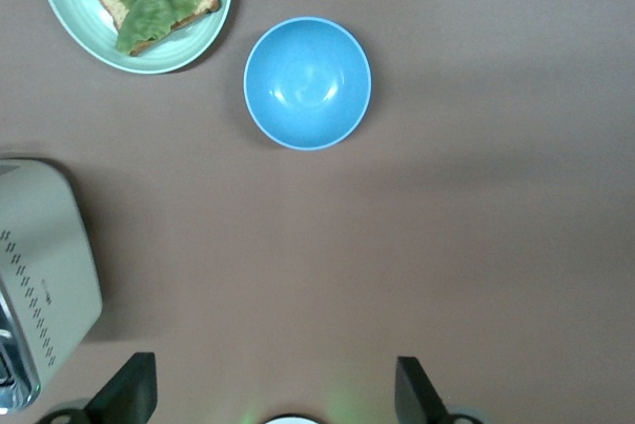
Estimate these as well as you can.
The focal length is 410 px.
[request] How far to go forward till I'm level with the blue bowl at (306, 69)?
A: 0.669m B: 1.361m C: 0.329m D: 2.770m
[reply] C
[request] Tell me the sideways distance I'd have to cover to line up with the blue bowl at (306, 69). (Unit: meters)
[reply] 0.015m right
[request] Tell me the up/down offset of the blue bowl at (306, 69) relative to the end effector's line of sight in the wrist image.
A: 0.214m down B: 0.214m up
[reply] B
